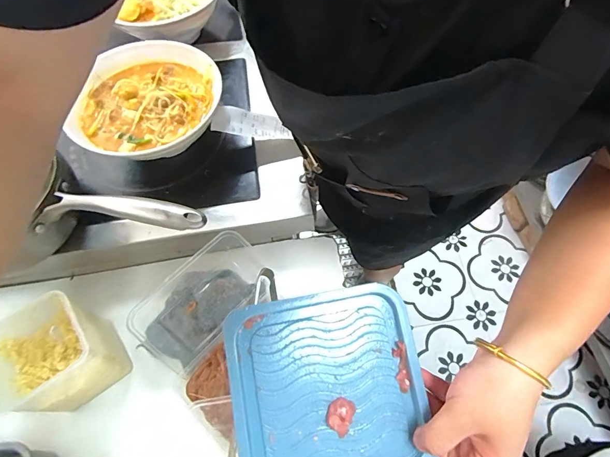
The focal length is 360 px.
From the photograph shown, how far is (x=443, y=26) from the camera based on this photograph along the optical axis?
0.571ft

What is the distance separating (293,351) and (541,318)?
0.637 feet

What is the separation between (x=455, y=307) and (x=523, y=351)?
1017 millimetres

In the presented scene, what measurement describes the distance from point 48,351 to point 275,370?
1.023 feet

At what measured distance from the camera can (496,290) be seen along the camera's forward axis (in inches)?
47.43

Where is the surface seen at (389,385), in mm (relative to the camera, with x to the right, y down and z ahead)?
(71, 130, 290)

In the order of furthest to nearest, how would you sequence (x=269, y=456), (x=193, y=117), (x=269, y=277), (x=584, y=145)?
(x=193, y=117) > (x=269, y=277) > (x=269, y=456) > (x=584, y=145)

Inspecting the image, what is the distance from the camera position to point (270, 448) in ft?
0.875

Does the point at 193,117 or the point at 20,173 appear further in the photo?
the point at 193,117

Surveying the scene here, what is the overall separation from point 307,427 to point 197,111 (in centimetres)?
42.5

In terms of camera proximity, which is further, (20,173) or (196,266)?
(196,266)

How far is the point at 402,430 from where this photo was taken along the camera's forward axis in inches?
11.07

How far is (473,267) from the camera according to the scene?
1248 millimetres

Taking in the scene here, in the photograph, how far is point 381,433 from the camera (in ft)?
0.919

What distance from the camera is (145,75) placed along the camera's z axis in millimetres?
554

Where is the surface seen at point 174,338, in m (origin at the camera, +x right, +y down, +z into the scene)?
(-0.165, 0.141, 0.472)

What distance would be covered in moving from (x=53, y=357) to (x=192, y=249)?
0.199 metres

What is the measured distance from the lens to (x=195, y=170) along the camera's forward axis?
544 millimetres

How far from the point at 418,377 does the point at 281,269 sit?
27.8cm

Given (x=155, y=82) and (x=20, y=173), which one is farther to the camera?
(x=155, y=82)

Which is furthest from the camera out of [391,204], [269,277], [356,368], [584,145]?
[269,277]

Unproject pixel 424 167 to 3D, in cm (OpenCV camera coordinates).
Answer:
(9.6, -4.8, 27.8)

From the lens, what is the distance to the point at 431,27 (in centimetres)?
17.8
